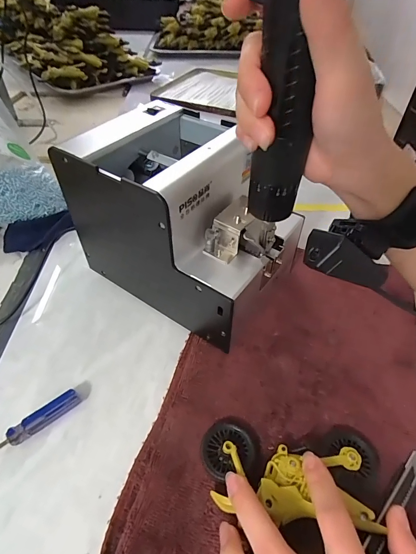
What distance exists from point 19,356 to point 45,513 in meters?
0.13

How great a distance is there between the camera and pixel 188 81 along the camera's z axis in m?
0.77

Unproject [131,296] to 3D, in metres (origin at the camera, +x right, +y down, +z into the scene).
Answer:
(-0.078, 0.020, 0.334)

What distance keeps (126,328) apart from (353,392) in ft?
0.68

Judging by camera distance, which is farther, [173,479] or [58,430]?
[58,430]

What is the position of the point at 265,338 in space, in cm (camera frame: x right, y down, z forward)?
(5.3, 5.6, 30.3)

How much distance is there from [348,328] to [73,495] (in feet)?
0.87

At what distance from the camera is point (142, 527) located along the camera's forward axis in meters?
0.20

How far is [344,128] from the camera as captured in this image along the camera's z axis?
0.565 ft

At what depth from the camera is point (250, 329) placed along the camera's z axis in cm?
30.8

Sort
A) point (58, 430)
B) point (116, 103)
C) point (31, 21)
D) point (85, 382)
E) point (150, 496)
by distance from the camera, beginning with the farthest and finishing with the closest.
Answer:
point (31, 21)
point (116, 103)
point (85, 382)
point (58, 430)
point (150, 496)

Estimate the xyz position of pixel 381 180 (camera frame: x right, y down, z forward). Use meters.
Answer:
(0.108, -0.060, 0.205)

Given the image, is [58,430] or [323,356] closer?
[58,430]

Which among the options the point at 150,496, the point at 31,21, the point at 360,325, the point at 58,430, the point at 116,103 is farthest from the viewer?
the point at 31,21

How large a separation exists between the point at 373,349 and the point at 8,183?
0.42m

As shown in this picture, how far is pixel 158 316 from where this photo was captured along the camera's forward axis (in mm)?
319

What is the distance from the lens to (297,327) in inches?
12.22

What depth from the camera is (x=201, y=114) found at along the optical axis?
67.1 centimetres

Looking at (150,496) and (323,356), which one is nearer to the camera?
(150,496)

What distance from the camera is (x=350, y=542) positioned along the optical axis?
0.563 ft

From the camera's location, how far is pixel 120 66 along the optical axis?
2.466 feet

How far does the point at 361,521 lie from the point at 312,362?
11.2 centimetres

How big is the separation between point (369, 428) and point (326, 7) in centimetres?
26.3
